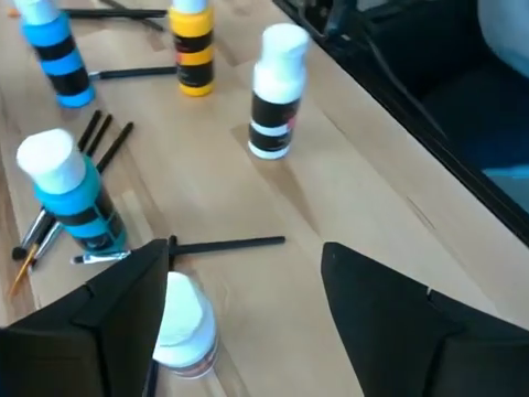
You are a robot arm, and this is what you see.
How far does the black-and-white bottle seen at [276, 93] sit from the yellow bottle seen at [192, 47] (centimeters)? Answer in JSON.
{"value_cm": 9.3}
Check whether the black-and-white bottle seen at [276, 93] measures more than 6 centimetres from side to side. Answer in JSON.
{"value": false}
From the camera's point of view, is the teal-banded bottle seen at [71, 188] or the white-capped bottle seen at [182, 332] farther away? Answer in JSON.
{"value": "teal-banded bottle"}
